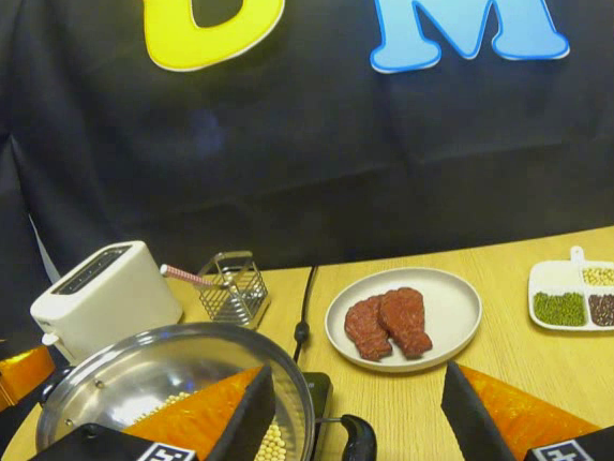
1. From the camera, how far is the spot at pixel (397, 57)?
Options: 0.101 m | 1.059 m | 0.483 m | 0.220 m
0.483 m
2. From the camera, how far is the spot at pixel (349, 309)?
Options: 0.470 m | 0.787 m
0.470 m
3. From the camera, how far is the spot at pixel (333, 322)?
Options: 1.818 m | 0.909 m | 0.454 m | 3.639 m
0.454 m
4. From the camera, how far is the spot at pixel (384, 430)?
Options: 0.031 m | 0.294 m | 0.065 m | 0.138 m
0.294 m
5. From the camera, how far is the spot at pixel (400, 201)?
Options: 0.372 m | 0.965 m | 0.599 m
0.599 m
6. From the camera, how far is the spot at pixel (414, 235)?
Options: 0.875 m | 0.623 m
0.623 m
